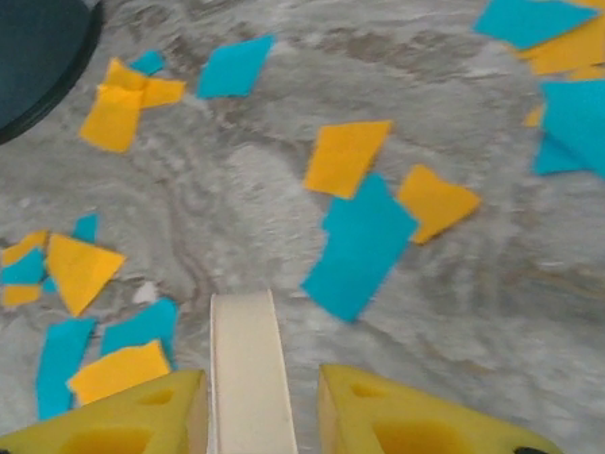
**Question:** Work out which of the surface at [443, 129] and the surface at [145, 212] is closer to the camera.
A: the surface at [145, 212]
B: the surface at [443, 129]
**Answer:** B: the surface at [443, 129]

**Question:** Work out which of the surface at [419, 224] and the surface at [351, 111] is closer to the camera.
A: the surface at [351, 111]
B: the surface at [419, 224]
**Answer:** B: the surface at [419, 224]

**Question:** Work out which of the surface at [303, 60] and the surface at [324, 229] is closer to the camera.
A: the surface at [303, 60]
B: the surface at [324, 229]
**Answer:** B: the surface at [324, 229]

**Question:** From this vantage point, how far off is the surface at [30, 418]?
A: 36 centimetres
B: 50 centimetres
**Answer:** A: 36 centimetres

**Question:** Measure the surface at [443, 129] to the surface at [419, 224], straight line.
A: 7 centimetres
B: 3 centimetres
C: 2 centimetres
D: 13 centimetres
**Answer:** A: 7 centimetres

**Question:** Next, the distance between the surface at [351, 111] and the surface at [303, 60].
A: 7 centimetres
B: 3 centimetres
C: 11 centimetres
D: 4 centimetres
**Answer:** A: 7 centimetres

